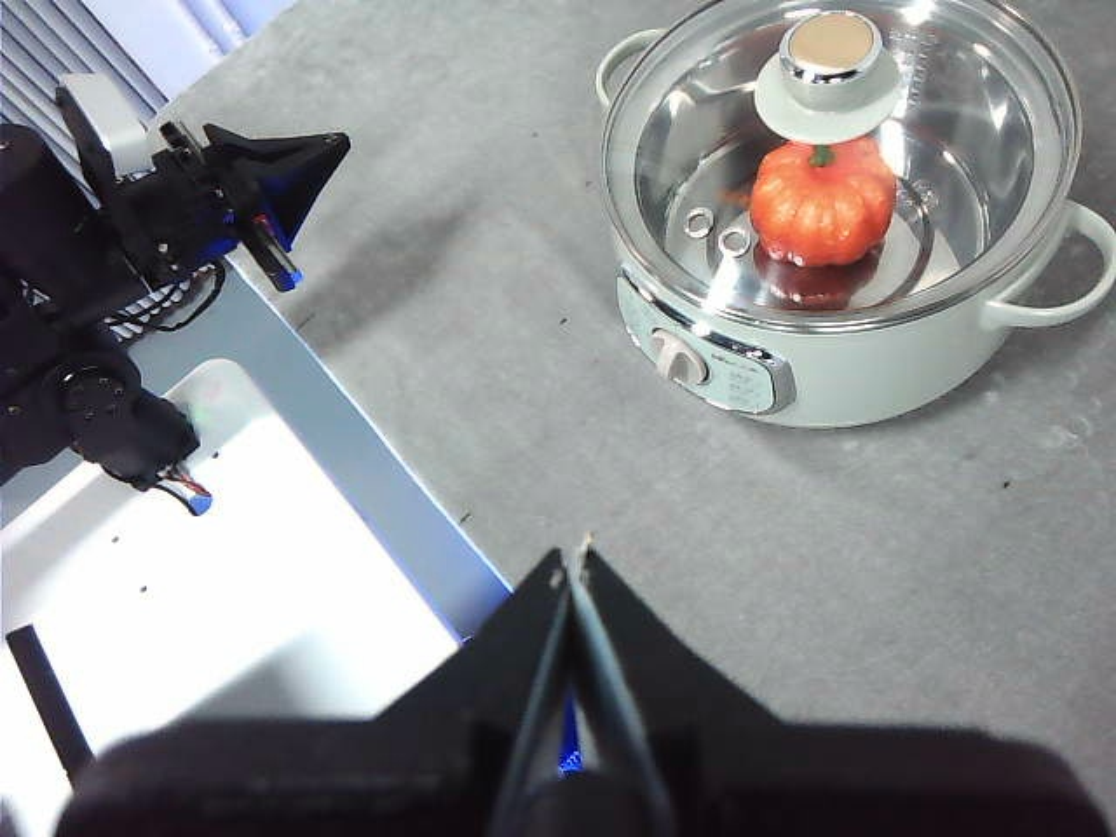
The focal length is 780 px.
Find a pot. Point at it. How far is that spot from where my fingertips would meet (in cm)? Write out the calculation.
Where the fingertips would meet: pixel (571, 567), depth ≈ 13.4 cm
Pot: pixel (820, 374), depth ≈ 40.7 cm
Forward = object depth − fingertip depth = 40.7 − 13.4 = 27.3 cm
Right of the fingertips ≈ 12.9 cm
Down from the fingertips ≈ -4.8 cm
Distance = √(forward² + right² + down²) = √(27.3² + 12.9² + (-4.8)²) = 30.6 cm
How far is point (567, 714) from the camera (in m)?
0.12
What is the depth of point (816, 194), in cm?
44.1
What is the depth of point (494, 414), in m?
0.55
